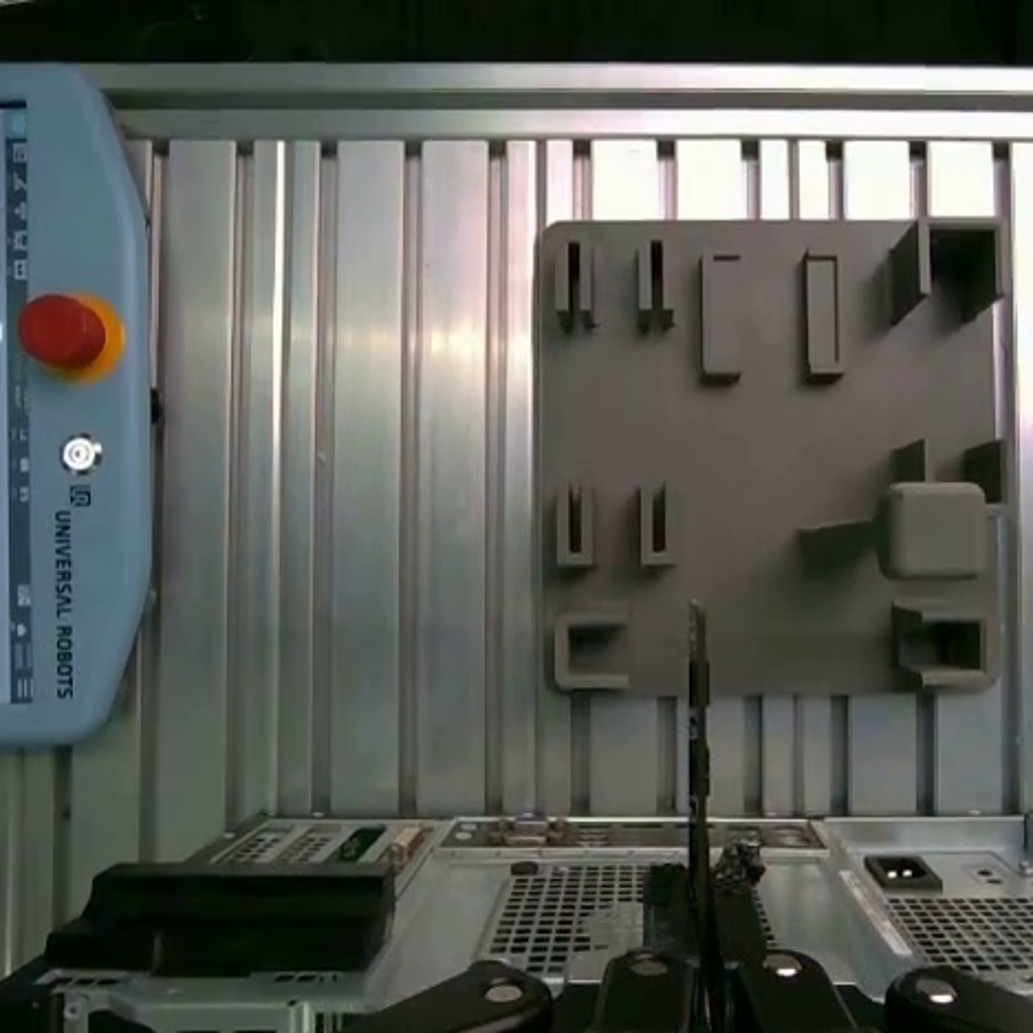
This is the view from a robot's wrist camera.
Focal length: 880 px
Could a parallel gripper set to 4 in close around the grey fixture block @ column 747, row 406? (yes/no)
no
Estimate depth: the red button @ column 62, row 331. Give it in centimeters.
34.9 cm, roughly.
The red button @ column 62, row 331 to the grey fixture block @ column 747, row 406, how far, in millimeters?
Around 287 mm.
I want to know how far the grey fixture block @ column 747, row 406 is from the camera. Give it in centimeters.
Maybe 39.7 cm.
